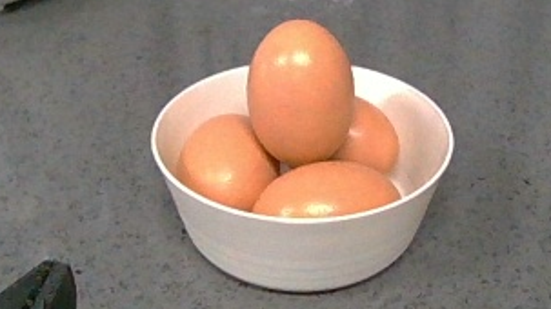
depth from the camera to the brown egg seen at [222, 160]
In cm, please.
28.1
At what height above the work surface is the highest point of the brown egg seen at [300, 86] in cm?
8.5
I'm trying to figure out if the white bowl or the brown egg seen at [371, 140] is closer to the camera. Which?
white bowl
